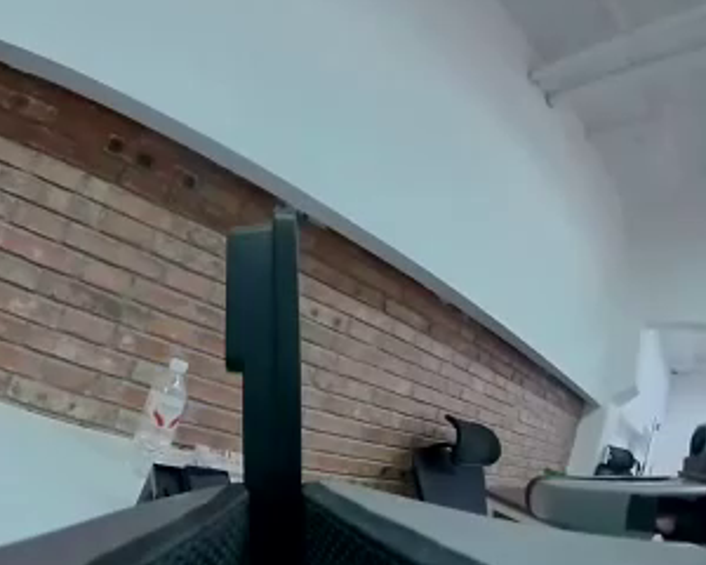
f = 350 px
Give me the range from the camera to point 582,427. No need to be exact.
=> around 2.50m
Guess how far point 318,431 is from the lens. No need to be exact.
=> around 0.99m
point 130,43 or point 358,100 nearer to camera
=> point 130,43
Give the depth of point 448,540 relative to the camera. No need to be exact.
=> around 0.07m
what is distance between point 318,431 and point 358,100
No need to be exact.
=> around 0.96m
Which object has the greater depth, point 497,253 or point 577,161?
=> point 577,161
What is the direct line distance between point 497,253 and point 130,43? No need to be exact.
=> around 1.34m
